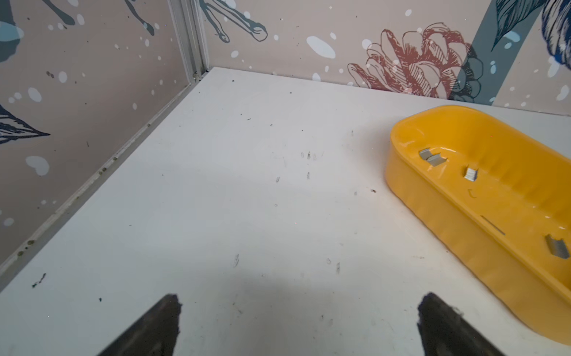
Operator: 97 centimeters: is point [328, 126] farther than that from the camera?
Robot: no
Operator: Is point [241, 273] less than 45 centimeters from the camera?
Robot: yes
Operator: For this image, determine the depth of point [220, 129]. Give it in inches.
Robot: 14.9 inches
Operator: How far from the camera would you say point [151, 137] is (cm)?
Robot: 36.2 centimeters
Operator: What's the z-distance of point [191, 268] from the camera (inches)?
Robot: 9.4 inches
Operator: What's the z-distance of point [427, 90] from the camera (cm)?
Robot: 49.6 centimeters
